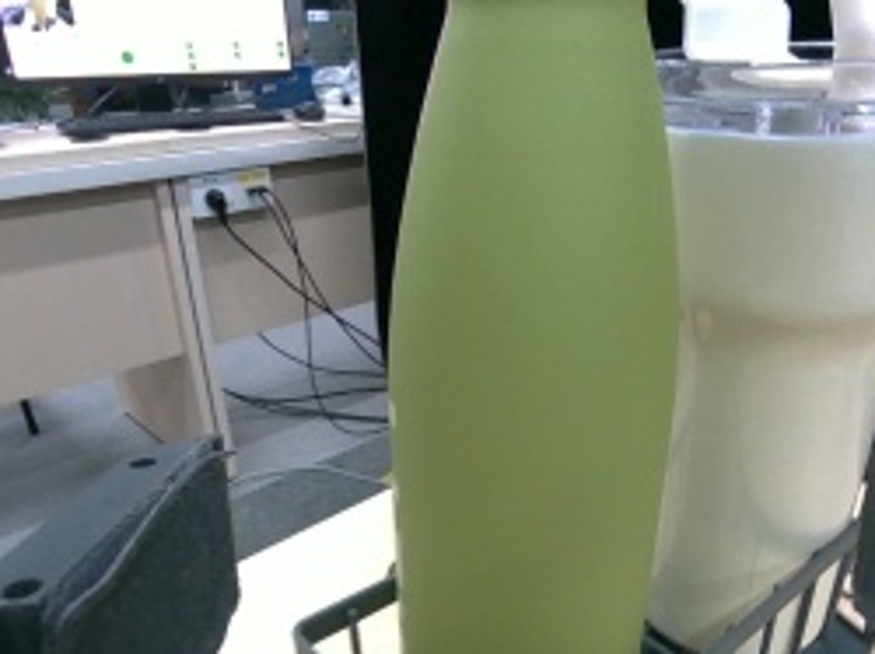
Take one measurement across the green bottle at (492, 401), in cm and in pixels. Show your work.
Real size ≈ 6.3 cm
Opposite edges: (392, 396), (671, 411)
Size in the image = √((671 - 392)² + (411 - 396)²) = 279 px
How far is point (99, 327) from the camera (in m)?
1.44
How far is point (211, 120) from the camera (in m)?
1.58
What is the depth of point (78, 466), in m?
1.80
